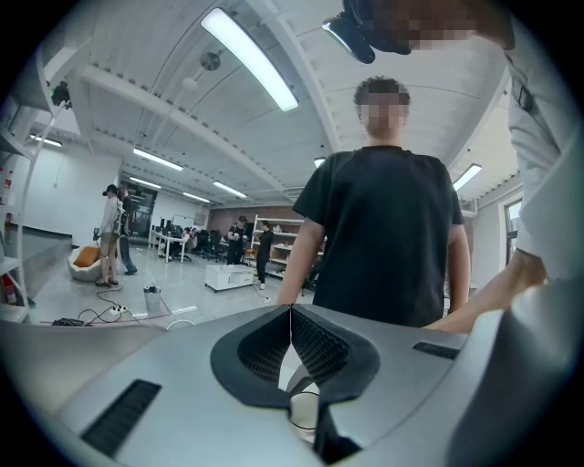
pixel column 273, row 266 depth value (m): 4.3
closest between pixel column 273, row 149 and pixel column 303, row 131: pixel column 303, row 131
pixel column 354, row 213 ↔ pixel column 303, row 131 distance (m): 2.4
